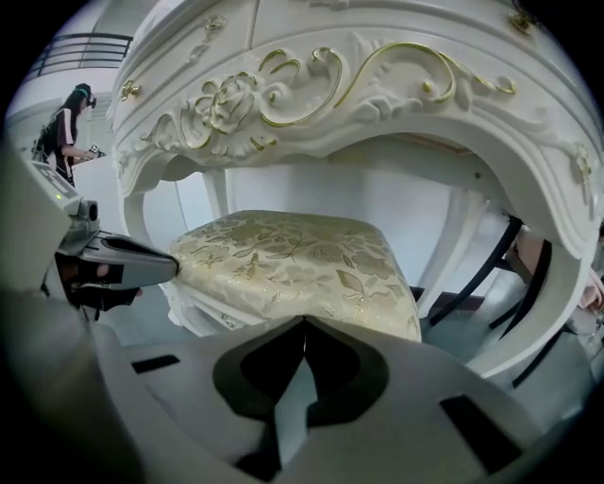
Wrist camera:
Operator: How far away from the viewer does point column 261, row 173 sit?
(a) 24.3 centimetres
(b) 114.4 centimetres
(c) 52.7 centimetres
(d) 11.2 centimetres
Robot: c
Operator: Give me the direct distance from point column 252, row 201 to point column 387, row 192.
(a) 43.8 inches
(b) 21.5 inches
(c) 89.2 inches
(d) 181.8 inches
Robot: b
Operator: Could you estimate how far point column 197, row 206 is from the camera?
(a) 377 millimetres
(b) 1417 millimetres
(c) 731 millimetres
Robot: c
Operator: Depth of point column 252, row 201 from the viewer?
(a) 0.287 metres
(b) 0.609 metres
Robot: b
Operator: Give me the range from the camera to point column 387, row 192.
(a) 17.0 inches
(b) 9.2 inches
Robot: a
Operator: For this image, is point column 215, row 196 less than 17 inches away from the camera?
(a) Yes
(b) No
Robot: b
